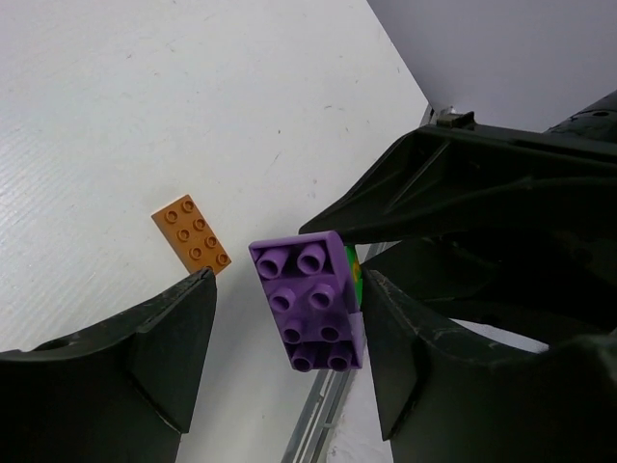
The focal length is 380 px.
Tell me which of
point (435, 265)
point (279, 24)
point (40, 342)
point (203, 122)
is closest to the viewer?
point (435, 265)

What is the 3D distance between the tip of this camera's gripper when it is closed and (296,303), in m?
0.01

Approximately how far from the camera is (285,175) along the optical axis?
1.236 ft

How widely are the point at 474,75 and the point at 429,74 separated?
0.07 metres

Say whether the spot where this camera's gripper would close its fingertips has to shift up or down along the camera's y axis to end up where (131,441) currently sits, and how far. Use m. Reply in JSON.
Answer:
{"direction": "down", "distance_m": 0.027}

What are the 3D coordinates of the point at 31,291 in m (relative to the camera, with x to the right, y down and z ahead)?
(-0.158, 0.033, 0.218)

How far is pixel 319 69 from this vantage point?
44.8 cm

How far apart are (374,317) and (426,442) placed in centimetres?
4.8

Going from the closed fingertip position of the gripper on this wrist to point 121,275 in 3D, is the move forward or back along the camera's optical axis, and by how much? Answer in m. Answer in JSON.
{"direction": "forward", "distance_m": 0.105}

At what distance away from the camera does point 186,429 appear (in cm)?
11.4

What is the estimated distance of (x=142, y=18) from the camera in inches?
11.84

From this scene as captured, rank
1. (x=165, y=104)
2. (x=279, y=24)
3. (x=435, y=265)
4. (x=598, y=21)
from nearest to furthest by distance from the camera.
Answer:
(x=435, y=265), (x=165, y=104), (x=279, y=24), (x=598, y=21)

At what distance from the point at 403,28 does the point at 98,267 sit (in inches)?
23.40

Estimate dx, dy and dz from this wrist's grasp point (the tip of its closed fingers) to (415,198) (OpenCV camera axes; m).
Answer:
(0.054, -0.033, 0.014)

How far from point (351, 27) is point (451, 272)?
0.45m

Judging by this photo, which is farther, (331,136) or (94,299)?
(331,136)

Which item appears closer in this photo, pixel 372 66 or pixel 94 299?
pixel 94 299

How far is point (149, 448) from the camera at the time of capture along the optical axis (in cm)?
8.7

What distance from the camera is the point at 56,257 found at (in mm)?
230

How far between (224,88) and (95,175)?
0.15 metres

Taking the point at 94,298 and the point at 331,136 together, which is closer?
the point at 94,298

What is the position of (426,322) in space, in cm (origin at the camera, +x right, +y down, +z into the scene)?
(3.0, 2.1, 9.0)

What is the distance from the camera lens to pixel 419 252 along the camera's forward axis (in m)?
0.20

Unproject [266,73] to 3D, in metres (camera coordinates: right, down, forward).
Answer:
(-0.036, -0.165, 0.386)

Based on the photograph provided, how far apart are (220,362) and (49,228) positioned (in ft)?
0.49

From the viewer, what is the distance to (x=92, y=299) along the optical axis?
239 millimetres

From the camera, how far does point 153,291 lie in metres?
0.27
